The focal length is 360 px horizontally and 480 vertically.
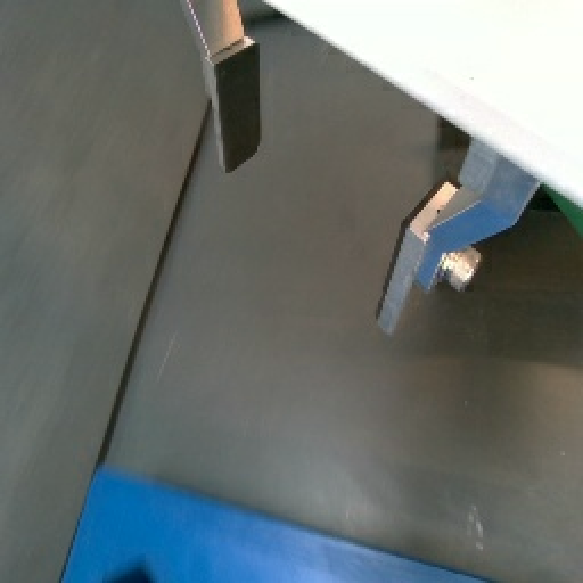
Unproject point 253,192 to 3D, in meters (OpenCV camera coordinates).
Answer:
(-0.025, -0.063, 0.294)

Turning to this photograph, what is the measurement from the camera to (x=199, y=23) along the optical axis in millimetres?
135

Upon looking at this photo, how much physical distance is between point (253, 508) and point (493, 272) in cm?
17.8

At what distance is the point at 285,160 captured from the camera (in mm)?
296

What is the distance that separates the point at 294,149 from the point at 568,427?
0.228 m

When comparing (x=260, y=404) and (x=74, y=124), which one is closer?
(x=260, y=404)

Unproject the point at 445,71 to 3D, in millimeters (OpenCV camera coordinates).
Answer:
(31, -32, 68)

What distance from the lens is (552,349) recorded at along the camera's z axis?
0.192m

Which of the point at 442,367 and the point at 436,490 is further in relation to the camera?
the point at 442,367

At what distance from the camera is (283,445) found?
21.6 cm

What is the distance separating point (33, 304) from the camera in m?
0.236

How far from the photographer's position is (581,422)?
178 millimetres

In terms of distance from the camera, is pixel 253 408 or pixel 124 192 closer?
pixel 253 408

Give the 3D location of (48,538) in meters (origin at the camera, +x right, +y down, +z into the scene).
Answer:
(-0.147, 0.114, 0.219)

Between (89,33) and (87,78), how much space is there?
32 millimetres

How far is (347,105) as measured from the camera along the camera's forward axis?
297mm

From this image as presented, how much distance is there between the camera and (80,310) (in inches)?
9.89

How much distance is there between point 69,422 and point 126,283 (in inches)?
3.23

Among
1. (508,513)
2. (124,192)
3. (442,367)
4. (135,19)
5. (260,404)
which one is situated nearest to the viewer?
(508,513)

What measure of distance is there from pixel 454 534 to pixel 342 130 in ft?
0.734

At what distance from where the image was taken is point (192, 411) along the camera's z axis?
241 mm

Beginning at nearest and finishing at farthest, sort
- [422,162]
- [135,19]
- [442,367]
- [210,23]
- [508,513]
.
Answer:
[210,23] → [508,513] → [442,367] → [422,162] → [135,19]

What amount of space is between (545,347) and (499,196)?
14.3 centimetres
